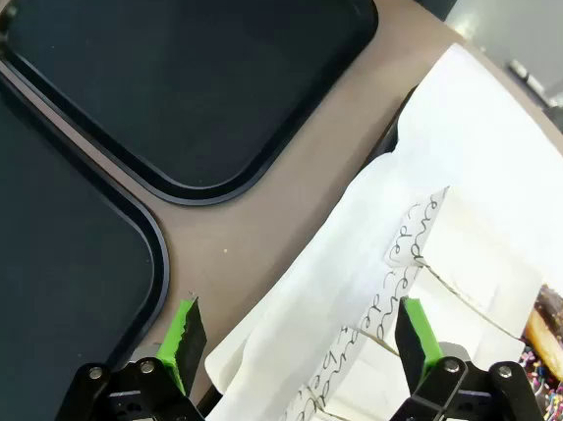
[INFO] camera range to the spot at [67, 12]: 26.3 cm
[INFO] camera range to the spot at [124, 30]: 26.4 cm
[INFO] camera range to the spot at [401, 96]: 27.7 cm
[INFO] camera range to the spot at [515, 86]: 29.5 cm
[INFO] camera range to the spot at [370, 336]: 19.8 cm
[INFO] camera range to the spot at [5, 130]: 24.0 cm
